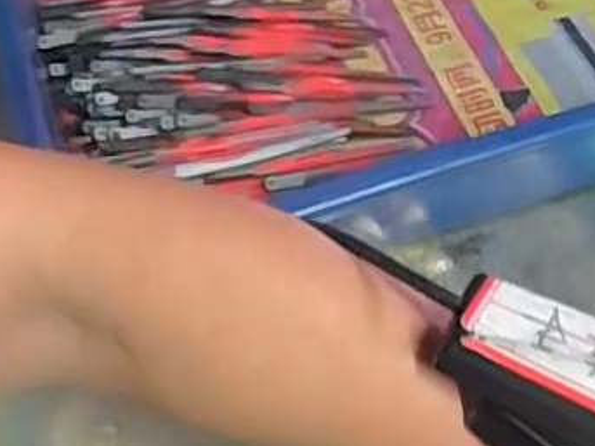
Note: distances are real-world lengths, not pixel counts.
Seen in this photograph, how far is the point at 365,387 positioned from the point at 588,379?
6.6cm

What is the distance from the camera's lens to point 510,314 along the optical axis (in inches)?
10.90

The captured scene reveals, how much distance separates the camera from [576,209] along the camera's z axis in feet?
1.579

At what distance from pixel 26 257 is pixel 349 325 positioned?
0.297 ft

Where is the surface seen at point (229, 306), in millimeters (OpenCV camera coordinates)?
(-18, 23, 281)

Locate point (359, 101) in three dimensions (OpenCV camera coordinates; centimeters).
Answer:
(3.4, -6.4, 50.3)

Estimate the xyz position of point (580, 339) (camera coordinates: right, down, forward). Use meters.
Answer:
(0.081, 0.033, 0.269)

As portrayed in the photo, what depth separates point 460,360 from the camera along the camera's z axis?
27.3 cm

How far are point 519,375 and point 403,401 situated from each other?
0.039 meters

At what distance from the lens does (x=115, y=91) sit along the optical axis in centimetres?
48.1

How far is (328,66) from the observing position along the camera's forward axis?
51.9 cm

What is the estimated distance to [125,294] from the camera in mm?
277

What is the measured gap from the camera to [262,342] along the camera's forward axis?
0.935ft

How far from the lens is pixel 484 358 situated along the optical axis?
270mm

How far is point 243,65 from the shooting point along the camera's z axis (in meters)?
0.501
